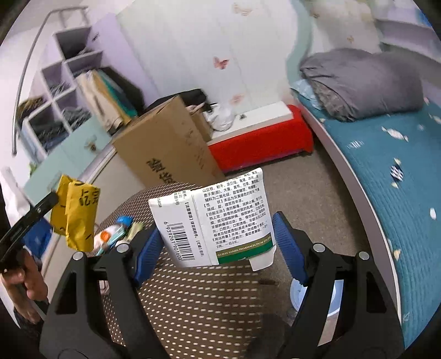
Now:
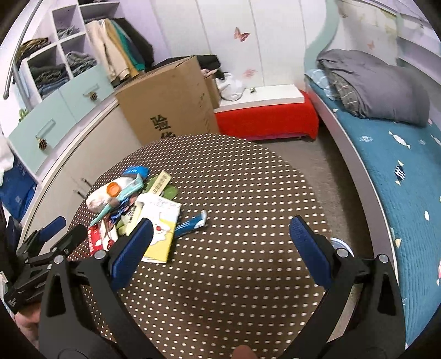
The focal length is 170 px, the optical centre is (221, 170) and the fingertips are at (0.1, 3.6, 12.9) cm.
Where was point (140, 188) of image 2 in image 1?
[123, 234]
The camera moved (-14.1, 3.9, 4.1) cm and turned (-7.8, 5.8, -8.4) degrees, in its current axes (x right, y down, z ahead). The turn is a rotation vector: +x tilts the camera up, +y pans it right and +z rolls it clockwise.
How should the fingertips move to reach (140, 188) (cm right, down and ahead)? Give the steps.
Match in image 1: (123, 234)
Lens distortion: too large to triangulate
Estimated depth ≈ 29.6 cm
Right of the camera ≈ -15.3 cm
Down from the camera ≈ 3.5 cm
Offset = (right, down, depth) - fingertips = (-15.3, 3.5, 29.6) - (0.1, 3.6, 12.9) = (-15.4, -0.1, 16.7) cm
Between the fingers? no
